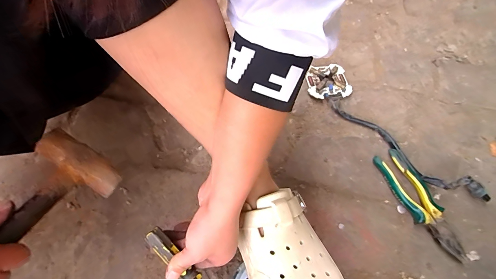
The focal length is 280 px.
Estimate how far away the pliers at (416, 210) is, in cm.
45.4
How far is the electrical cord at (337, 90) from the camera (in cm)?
51.0
